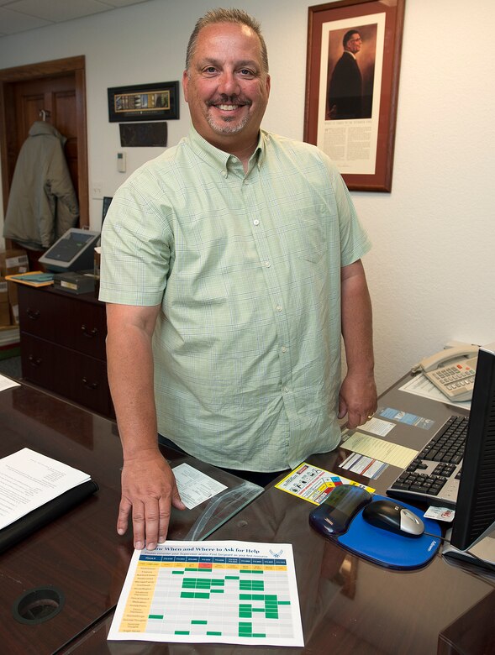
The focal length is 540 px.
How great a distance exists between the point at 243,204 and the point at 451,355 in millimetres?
1198

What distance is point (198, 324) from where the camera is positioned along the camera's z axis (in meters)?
1.24

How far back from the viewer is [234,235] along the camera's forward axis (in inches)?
49.6

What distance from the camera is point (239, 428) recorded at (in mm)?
1299

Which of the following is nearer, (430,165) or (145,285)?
(145,285)

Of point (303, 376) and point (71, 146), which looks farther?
point (71, 146)

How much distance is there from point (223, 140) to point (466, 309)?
4.81 ft

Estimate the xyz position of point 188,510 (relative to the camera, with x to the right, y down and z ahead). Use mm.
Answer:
(-118, 369, 1076)

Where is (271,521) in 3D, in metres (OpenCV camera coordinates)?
(0.05, 0.38, 1.05)

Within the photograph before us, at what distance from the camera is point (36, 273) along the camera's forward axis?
346 centimetres

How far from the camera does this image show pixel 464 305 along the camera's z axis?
91.0 inches

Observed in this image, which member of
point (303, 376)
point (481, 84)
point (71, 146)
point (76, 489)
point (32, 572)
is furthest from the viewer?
point (71, 146)

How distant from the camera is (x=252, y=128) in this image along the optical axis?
133 cm

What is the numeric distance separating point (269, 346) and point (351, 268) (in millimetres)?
394

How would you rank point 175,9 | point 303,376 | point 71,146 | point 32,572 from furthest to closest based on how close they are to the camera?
1. point 71,146
2. point 175,9
3. point 303,376
4. point 32,572

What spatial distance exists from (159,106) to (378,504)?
2913 mm

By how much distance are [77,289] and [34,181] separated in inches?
65.4

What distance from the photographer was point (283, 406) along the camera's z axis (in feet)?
4.28

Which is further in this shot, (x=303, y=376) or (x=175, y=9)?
(x=175, y=9)

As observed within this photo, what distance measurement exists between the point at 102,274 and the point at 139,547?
1.98 ft

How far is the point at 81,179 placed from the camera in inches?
152

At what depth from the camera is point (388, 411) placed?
1653mm

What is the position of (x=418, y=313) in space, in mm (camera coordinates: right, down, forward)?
(787, -64, 2457)
